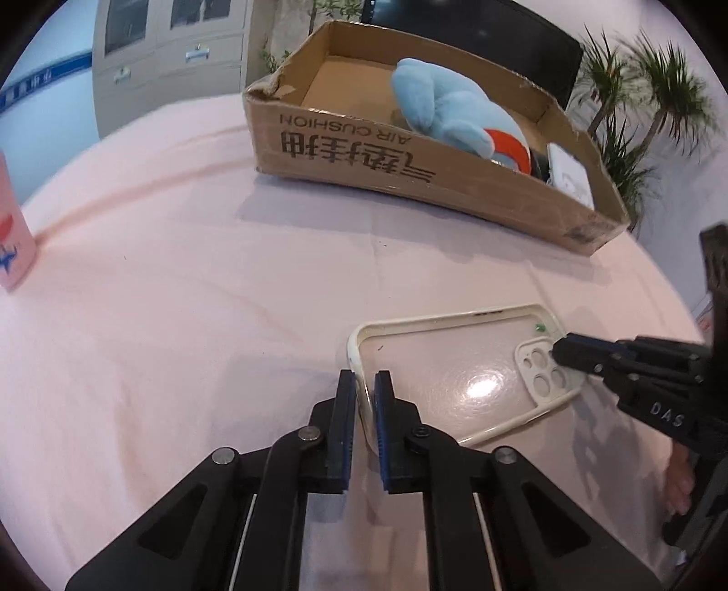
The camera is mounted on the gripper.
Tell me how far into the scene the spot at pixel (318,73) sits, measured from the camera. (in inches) 11.8 inches
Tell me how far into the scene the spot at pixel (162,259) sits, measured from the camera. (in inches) 7.1 inches
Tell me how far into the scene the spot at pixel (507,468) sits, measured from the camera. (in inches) 2.4 inches
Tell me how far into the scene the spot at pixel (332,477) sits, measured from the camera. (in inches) 2.7 inches
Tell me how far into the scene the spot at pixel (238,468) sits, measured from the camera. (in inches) 2.7 inches
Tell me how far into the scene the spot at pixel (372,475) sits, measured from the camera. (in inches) 4.5 inches
